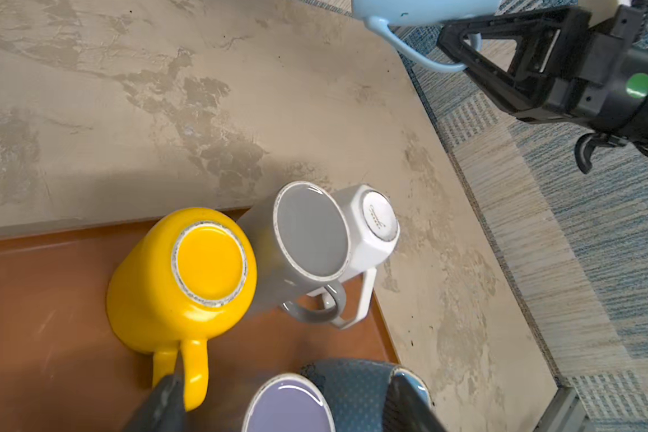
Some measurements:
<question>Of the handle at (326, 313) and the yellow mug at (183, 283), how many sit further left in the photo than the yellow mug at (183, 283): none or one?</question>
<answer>none</answer>
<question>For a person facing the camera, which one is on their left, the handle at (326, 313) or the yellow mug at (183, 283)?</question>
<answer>the handle</answer>
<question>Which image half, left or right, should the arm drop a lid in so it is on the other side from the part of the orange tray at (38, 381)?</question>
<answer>right</answer>
